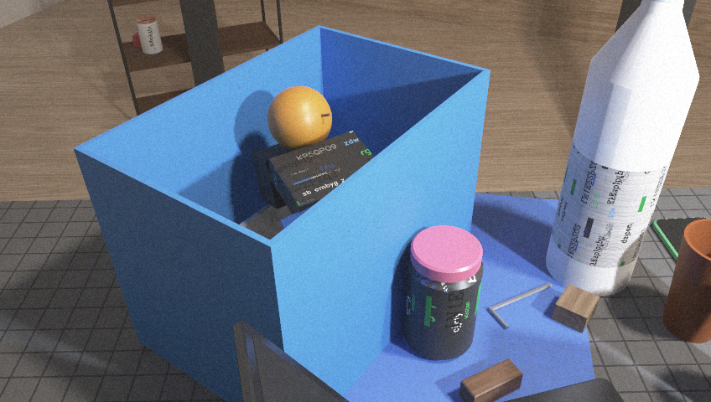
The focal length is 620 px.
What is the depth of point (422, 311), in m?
0.541
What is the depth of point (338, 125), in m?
0.714
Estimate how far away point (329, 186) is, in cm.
52.8
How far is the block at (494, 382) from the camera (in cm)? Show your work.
Actual size ≈ 5.6 cm
Opposite edges: (461, 398), (519, 371)
Size in the image = √((519 − 461)² + (398 − 371)²) = 64 px
Distance from the camera = focal length × actual size / size in the image = 620 × 5.6 / 64 = 54.2 cm
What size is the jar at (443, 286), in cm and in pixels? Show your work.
Actual size ≈ 12.4 cm
Opposite edges: (439, 359), (447, 226)
Size in the image = √((447 − 439)² + (359 − 226)²) = 133 px
